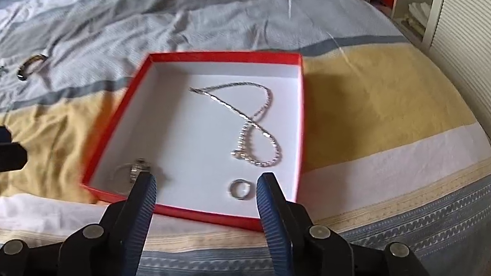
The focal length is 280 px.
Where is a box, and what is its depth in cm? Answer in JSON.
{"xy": [181, 131], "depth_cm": 32.1}
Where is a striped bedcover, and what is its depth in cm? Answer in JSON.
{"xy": [398, 161], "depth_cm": 23.1}
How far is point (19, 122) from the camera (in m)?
0.373
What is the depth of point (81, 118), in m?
0.352
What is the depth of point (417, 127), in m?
0.253
